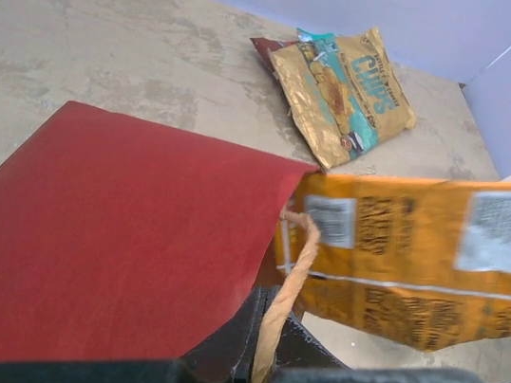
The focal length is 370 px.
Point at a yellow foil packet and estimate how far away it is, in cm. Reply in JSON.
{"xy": [347, 100], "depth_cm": 65.1}
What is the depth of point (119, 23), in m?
0.53
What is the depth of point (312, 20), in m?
0.74
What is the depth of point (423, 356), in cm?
54.2
